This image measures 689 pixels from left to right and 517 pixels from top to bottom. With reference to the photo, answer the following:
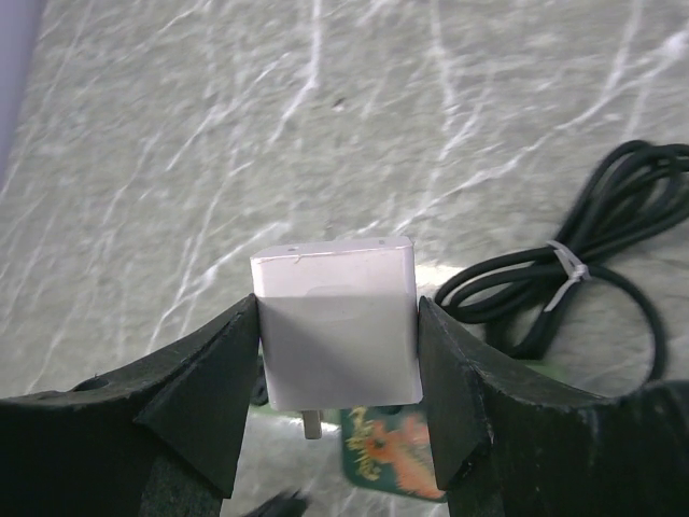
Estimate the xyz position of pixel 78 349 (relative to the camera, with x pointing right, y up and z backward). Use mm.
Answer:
(-290, -99, -443)

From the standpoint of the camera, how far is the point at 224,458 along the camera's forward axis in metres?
0.105

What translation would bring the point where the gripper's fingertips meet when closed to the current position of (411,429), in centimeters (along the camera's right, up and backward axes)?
(3.1, -5.6, -3.4)

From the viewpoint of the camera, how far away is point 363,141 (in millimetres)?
342

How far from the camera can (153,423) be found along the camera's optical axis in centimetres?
6.9

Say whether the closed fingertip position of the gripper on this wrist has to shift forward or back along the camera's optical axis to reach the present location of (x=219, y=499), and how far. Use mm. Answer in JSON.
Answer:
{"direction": "back", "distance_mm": 47}

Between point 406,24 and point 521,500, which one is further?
point 406,24

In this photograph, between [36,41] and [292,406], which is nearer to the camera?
[292,406]

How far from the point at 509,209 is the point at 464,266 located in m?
0.049

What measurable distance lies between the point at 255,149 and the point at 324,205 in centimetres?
9.6

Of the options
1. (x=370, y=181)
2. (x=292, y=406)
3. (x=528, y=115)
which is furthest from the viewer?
(x=370, y=181)

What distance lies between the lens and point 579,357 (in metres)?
0.254

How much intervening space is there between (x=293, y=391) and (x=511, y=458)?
9.8 cm

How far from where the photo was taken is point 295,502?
0.150 meters

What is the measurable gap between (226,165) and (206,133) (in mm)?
49

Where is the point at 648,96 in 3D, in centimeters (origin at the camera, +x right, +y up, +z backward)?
(18.6, 10.0, -26.3)

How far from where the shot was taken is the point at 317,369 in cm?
14.4

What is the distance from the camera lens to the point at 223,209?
39.2 cm

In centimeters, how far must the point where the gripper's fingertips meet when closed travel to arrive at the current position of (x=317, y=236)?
20.0

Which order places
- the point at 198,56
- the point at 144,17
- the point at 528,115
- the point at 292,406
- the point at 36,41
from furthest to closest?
the point at 36,41
the point at 144,17
the point at 198,56
the point at 528,115
the point at 292,406

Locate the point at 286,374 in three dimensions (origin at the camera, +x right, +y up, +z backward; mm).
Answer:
(-22, -40, -145)

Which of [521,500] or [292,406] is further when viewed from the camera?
[292,406]

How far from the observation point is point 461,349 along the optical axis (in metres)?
0.096

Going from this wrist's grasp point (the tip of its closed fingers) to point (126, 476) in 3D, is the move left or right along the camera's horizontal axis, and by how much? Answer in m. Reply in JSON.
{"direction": "left", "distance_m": 0.029}

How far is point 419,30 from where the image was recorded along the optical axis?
0.339 metres

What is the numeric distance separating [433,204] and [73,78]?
51.2cm

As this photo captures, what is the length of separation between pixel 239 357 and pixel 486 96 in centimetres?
27.0
